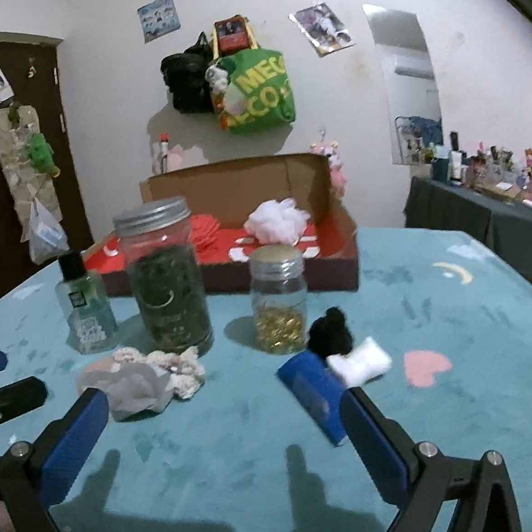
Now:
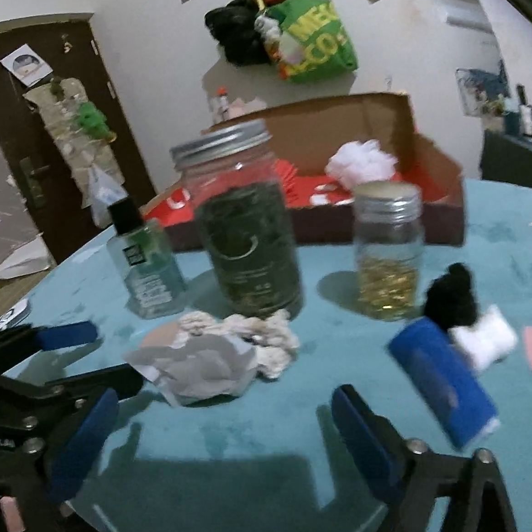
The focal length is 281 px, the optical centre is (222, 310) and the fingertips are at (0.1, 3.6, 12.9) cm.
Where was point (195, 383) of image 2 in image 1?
[126, 400]
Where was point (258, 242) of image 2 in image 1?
[174, 295]
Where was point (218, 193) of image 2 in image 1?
[146, 255]
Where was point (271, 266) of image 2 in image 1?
[185, 313]
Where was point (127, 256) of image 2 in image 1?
[71, 300]
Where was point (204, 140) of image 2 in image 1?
[139, 216]
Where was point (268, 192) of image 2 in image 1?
[184, 257]
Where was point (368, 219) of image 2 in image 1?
[260, 278]
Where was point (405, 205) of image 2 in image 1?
[289, 266]
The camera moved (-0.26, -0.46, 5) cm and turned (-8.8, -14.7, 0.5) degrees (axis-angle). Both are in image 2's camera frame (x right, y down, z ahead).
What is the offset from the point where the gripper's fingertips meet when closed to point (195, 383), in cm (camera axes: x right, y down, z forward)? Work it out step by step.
In image 1: (126, 400)
Lens distortion: too large to triangulate
Estimated depth ≈ 13.7 cm
Right of the camera ≈ -1.4 cm
Down from the camera ≈ 3.7 cm
From the fingertips = (right, down, depth) − fingertips = (-1.4, 3.7, 13.7) − (0.1, 3.6, 12.9) = (-1.5, 0.1, 0.8) cm
Would the fingertips close on that exact spot? maybe
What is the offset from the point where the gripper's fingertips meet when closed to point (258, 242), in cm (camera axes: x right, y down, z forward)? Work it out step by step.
In image 1: (174, 295)
Lens distortion: too large to triangulate
Estimated depth ≈ 14.8 cm
Right of the camera = (x − centre x) × depth / focal length = (258 − 222) × 14.8 / 281 = 1.9 cm
Down from the camera = (y − centre y) × depth / focal length = (242 − 310) × 14.8 / 281 = -3.6 cm
From the fingertips = (right, down, depth) − fingertips = (1.9, -3.6, 14.8) − (0.1, 3.6, 12.9) = (1.8, -7.2, 1.9) cm
Would the fingertips close on that exact spot? no
